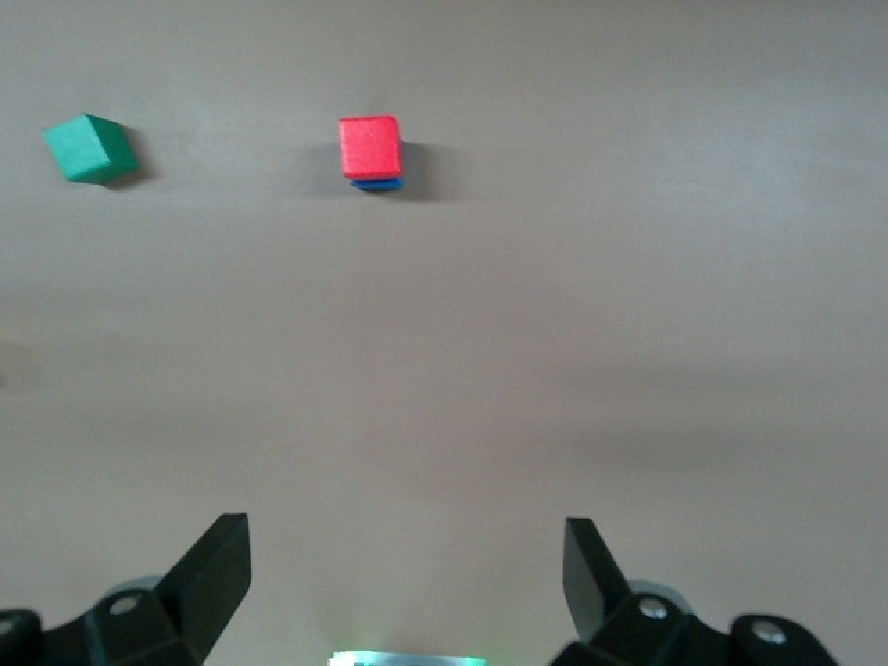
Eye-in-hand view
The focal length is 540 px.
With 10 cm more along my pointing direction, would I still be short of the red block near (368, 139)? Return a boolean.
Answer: True
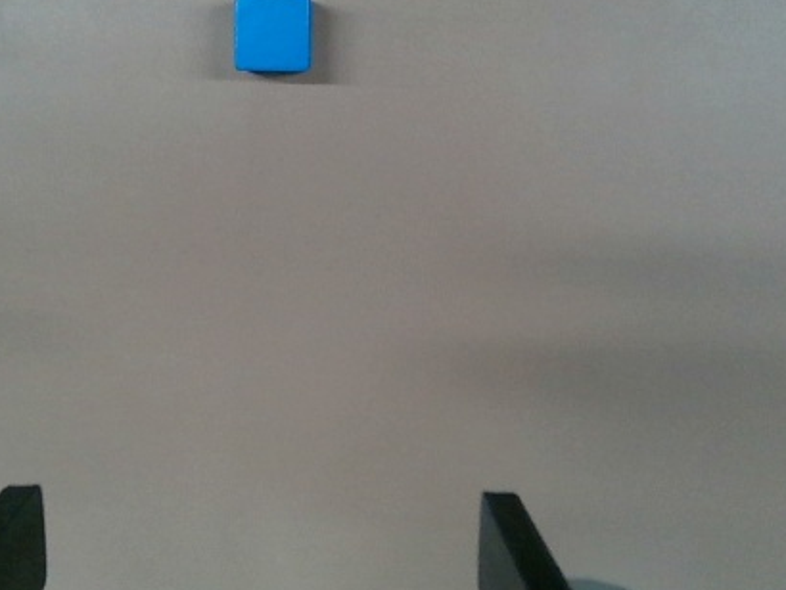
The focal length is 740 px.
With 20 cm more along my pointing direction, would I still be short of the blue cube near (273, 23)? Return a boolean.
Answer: True
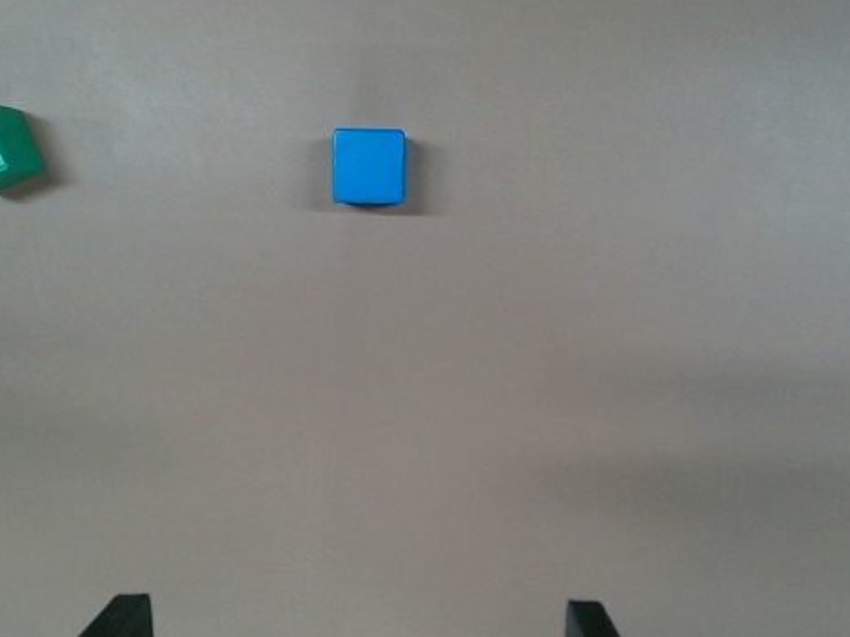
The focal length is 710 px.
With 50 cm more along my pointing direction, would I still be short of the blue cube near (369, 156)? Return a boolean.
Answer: False
